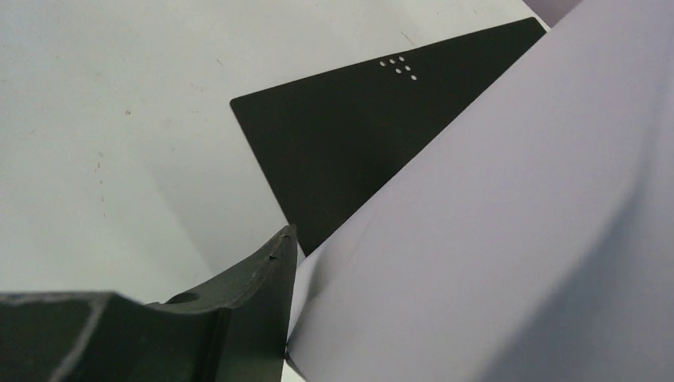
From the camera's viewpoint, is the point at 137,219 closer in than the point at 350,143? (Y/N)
Y

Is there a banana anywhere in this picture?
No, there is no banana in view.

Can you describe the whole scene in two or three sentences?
A flat, dark panel with a small cluster of pale dots lies on a light, slightly marked surface. A large, smooth, pale lavender-white sheet covers part of it and fills the right side of the view. Dark gripper parts reach in from the lower left.

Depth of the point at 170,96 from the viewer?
Around 33.3 centimeters

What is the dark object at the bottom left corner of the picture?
It appears to be part of the gripper that the camera is mounted on.

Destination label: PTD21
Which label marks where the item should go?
PTD21

